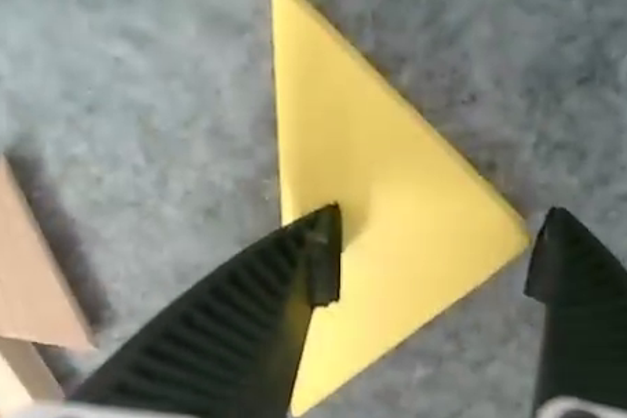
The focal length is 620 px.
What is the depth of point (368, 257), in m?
0.125
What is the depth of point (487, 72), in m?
0.113
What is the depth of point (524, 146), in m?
0.118
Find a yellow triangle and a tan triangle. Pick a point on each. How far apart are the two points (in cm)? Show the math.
Yellow triangle: pixel (430, 231), depth ≈ 12.2 cm
Tan triangle: pixel (4, 287), depth ≈ 12.5 cm
Offset in the image plane ≈ 8.6 cm
Depth offset = 12.5 - 12.2 = 0.3 cm
Straight-line distance = √(offset in the image plane² + depth offset²) = √(8.6² + 0.3²) = 8.6 cm
